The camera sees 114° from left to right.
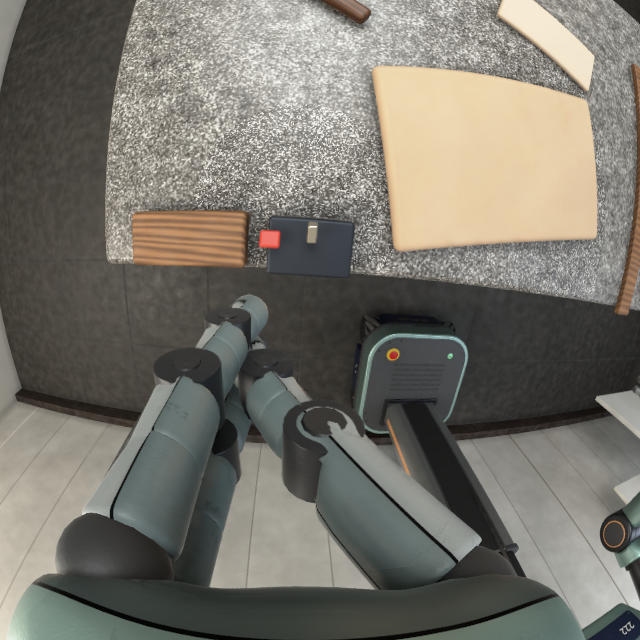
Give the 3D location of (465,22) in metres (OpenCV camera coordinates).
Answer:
(0.273, -0.559, 0.372)

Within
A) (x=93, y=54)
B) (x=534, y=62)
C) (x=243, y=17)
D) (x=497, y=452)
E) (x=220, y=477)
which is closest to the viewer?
(x=220, y=477)

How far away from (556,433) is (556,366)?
451 mm

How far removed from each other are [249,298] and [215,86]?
19.29 inches

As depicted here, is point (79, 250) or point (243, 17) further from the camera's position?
point (79, 250)

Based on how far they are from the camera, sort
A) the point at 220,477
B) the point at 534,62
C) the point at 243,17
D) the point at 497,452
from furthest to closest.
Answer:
the point at 497,452
the point at 534,62
the point at 243,17
the point at 220,477

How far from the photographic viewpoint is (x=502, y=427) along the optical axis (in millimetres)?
1580

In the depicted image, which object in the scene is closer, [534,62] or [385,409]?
[534,62]

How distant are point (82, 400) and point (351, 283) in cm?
159.2

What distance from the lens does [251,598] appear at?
27 mm

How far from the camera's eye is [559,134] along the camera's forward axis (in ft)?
1.40

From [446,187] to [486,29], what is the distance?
1.222 feet

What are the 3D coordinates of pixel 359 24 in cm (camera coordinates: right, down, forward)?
(6.7, -50.3, 37.9)

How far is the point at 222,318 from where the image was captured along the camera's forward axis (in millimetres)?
103

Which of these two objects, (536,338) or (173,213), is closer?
(173,213)

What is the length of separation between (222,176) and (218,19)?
11.98 inches

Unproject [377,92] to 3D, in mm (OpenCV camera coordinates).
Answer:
(90, -358, 412)

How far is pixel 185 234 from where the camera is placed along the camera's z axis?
464mm

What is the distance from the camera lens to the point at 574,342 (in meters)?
1.50

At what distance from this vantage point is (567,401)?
1.66 meters

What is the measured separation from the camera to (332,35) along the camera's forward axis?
38.7 cm

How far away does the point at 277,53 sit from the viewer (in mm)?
395

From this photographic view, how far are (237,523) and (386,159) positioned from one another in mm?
1226
